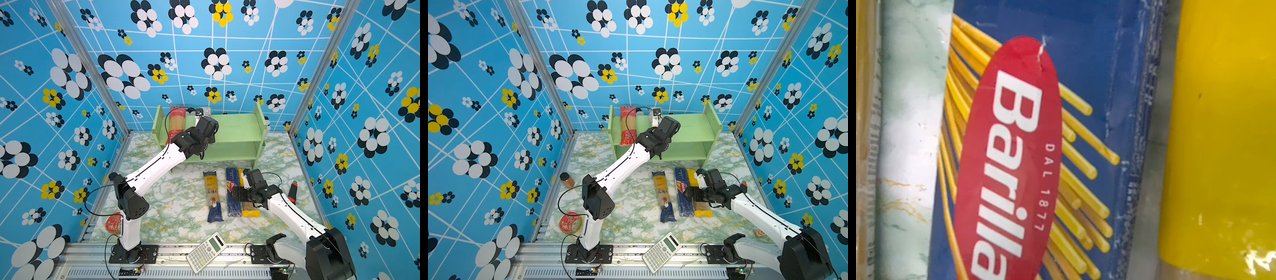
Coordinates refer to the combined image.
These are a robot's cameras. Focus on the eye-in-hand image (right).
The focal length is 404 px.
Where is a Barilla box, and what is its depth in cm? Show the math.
Location: (1033, 175)
Endpoints: (937, 181), (1136, 201)
Size in pixels = √((1136 − 937)² + (201 − 181)²) = 200 px
Real size ≈ 6.5 cm
Distance = focal length × real size ÷ size in pixels = 404 × 6.5 ÷ 200 = 13.1 cm
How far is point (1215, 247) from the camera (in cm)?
11.6
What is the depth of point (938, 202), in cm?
13.9
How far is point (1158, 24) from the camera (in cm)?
12.7
